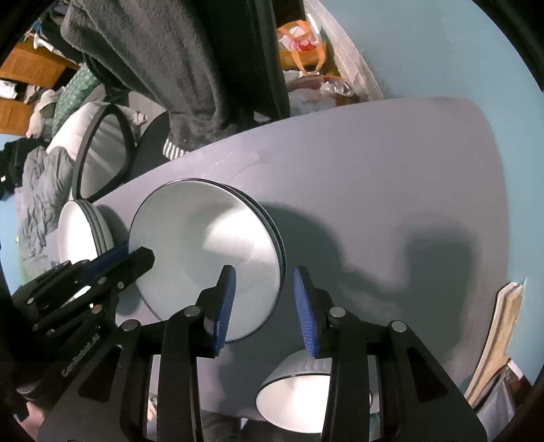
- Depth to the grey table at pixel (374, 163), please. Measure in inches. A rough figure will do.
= 6
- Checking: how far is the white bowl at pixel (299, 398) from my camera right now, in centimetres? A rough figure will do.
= 12
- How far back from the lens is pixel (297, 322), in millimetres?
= 183
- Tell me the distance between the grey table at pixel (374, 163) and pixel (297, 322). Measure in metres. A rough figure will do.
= 0.16
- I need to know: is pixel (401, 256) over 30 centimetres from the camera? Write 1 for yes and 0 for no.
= 0
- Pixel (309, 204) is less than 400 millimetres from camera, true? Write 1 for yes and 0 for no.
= 1
